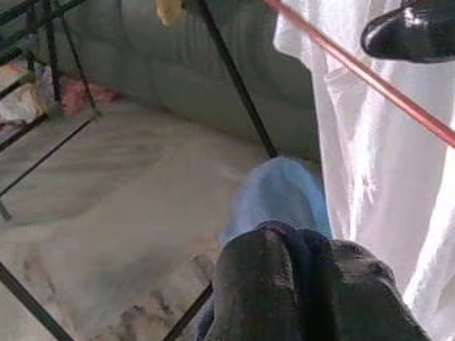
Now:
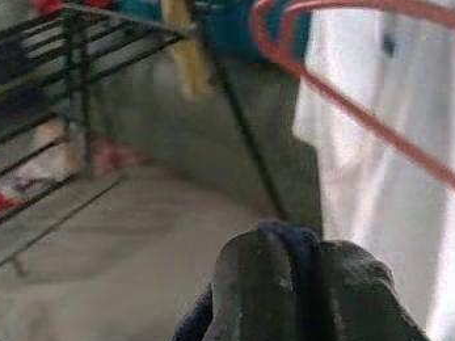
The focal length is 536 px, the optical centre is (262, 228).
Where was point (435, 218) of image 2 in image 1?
[443, 100]
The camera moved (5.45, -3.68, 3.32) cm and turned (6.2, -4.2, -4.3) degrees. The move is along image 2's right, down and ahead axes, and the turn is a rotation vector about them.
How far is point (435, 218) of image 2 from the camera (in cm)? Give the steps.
Match in image 1: (443, 100)
Lens distortion: small
Corrected for the turn = (443, 100) rotated by (-6.2, 4.2, 4.3) degrees = (491, 173)
Parallax in x = 491 - 435 = 56 px
Pixels from centre = 491 - 262 = 229 px
Depth = (focal length * move right - pixels from centre * move ahead) / parallax = (536 * 5.45 - 229 * 3.32) / 56 = (2921.2 - 760.28) / 56 = 2160.92 / 56 = 38.6 cm
